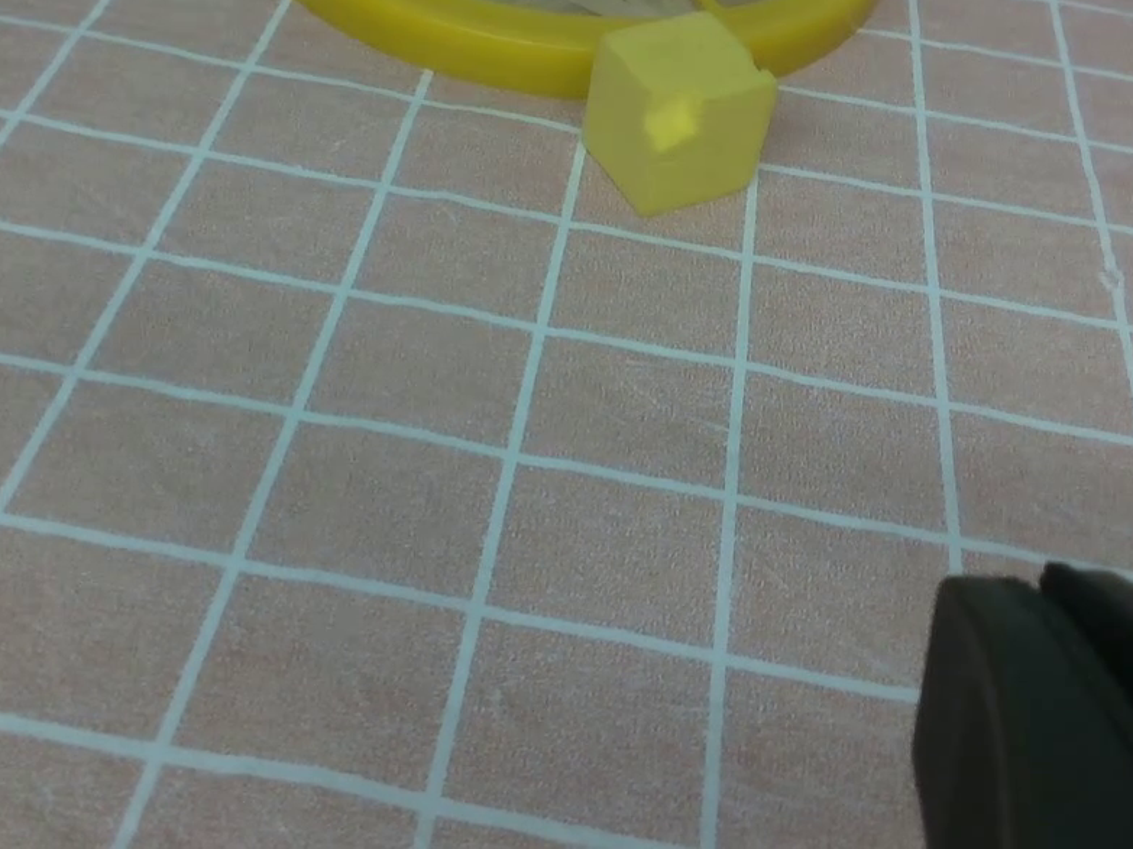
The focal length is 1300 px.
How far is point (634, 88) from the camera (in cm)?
35.2
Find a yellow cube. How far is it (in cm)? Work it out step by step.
Position in the image: (677, 101)
Endpoints: (583, 137), (774, 83)
Apparent size = √((774 − 583)² + (137 − 83)²) = 198 px
True size ≈ 5.8 cm
Distance from the camera = focal length × true size / apparent size = 1300 × 5.8 / 198 = 38.1 cm
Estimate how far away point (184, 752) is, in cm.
23.9
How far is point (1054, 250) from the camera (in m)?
0.393
